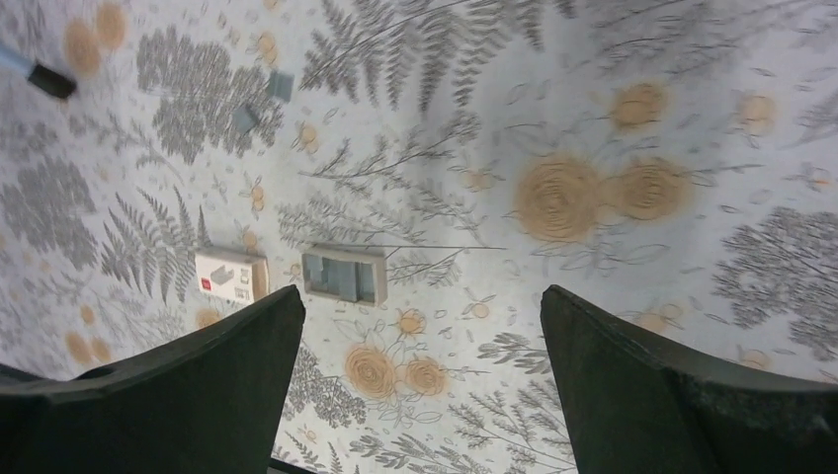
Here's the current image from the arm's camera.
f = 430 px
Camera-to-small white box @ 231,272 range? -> 30.0 cm
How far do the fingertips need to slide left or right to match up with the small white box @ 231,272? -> left by 13.4 cm
